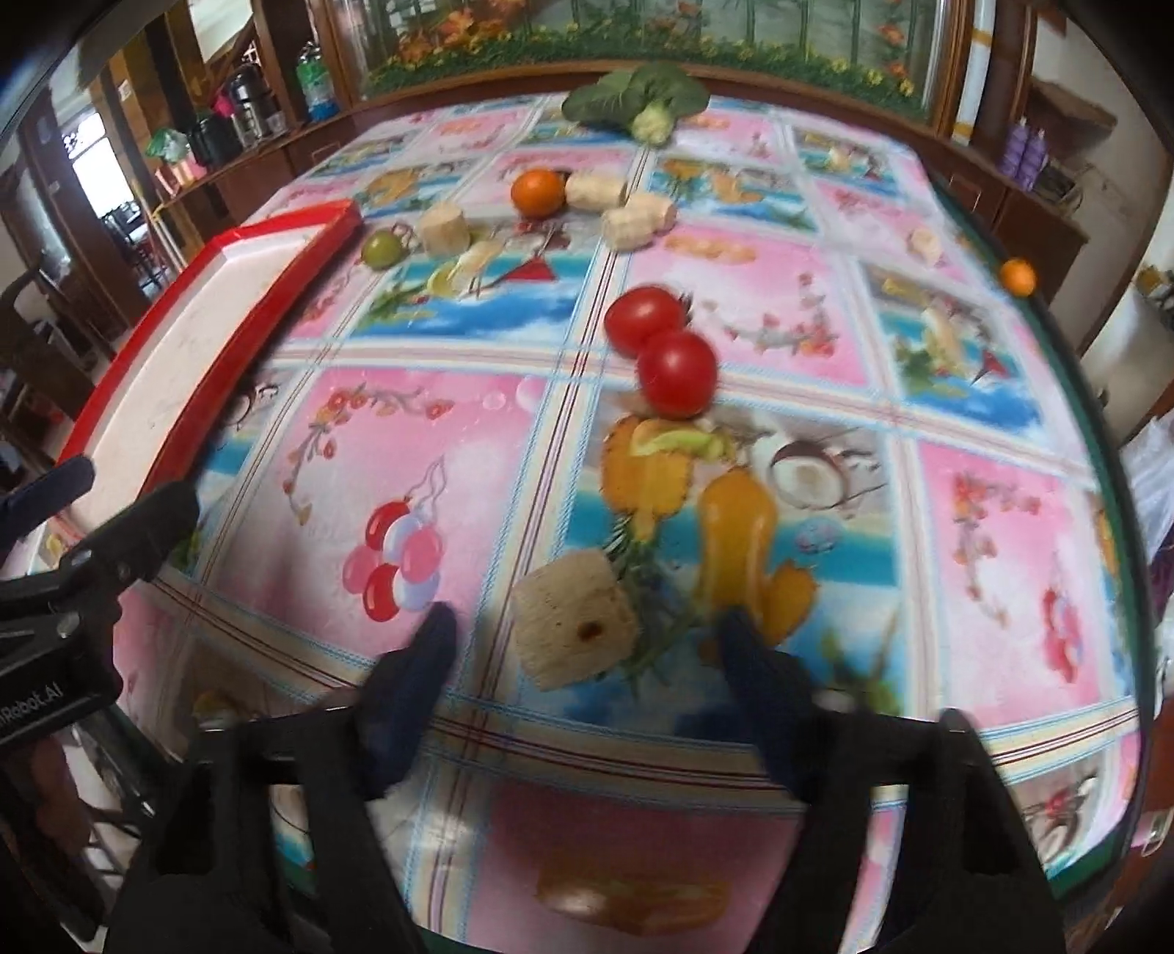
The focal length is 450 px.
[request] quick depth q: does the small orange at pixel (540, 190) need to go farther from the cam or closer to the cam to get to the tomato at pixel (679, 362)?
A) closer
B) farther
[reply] A
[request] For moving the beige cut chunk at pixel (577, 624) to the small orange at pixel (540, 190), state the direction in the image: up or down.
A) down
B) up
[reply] B
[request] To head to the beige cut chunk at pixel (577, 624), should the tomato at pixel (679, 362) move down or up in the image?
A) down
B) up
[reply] A
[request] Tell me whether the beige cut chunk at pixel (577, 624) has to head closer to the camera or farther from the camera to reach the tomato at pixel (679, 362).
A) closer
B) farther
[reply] B
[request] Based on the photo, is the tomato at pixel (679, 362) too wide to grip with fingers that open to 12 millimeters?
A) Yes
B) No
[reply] A
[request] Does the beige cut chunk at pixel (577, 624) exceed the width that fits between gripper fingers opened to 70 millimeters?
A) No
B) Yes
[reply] A
